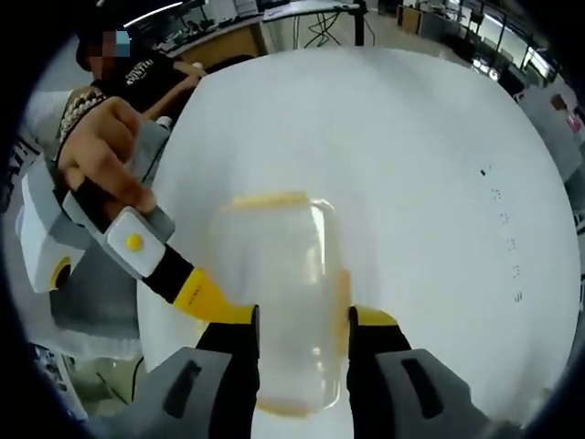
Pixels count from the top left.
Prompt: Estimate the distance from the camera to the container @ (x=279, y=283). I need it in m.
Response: The container @ (x=279, y=283) sits about 0.201m away.

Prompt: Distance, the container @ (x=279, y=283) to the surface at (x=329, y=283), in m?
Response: It's about 0.054m.

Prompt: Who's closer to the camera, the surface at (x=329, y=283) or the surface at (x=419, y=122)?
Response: The surface at (x=329, y=283) is in front.

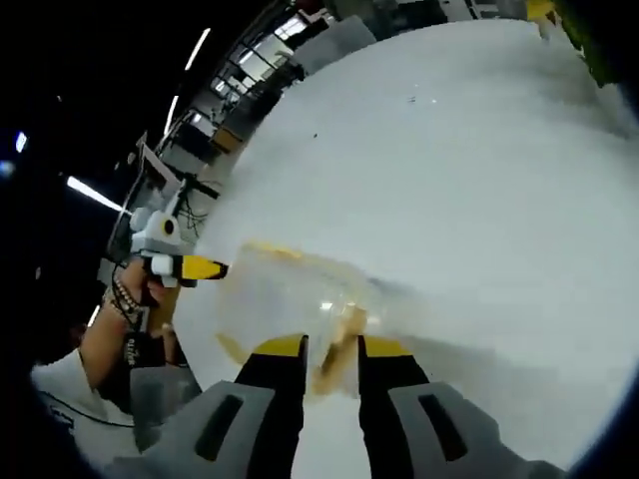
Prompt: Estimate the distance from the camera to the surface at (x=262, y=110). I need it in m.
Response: The surface at (x=262, y=110) sits about 4.222m away.

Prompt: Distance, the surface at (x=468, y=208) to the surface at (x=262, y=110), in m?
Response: It's about 5.437m.

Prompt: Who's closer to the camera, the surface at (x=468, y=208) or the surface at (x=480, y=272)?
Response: The surface at (x=480, y=272) is in front.

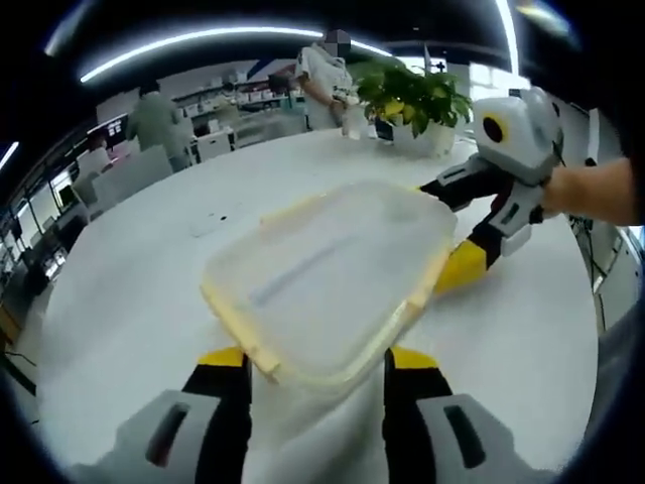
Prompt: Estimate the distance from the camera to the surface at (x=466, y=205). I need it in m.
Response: The surface at (x=466, y=205) sits about 0.192m away.

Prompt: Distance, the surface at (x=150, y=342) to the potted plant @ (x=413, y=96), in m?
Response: It's about 0.689m.

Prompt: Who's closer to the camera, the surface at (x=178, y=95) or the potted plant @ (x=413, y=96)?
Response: The potted plant @ (x=413, y=96) is in front.

